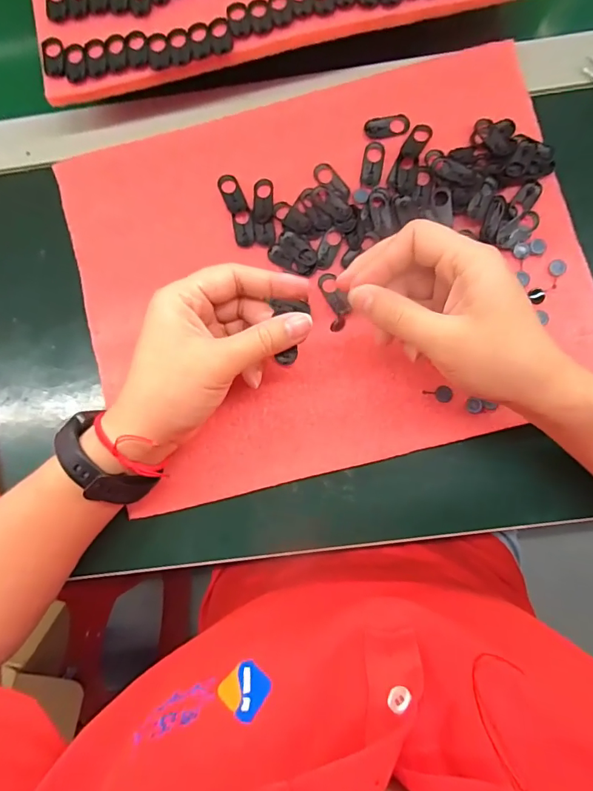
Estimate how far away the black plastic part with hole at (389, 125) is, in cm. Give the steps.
Edge pixels: (363, 130), (410, 124)
Actual span ≈ 3.3 cm
Apparent span = √((410 − 363)² + (130 − 124)²) = 47 px
Focal length ≈ 450 px
Distance = focal length × actual span ÷ apparent span = 450 × 3.3 ÷ 47 = 31.6 cm
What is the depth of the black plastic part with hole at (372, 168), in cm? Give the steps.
Edge pixels: (376, 141), (369, 188)
Actual span ≈ 3.3 cm
Apparent span = √((376 − 369)² + (188 − 141)²) = 48 px
Distance = focal length × actual span ÷ apparent span = 450 × 3.3 ÷ 48 = 30.9 cm
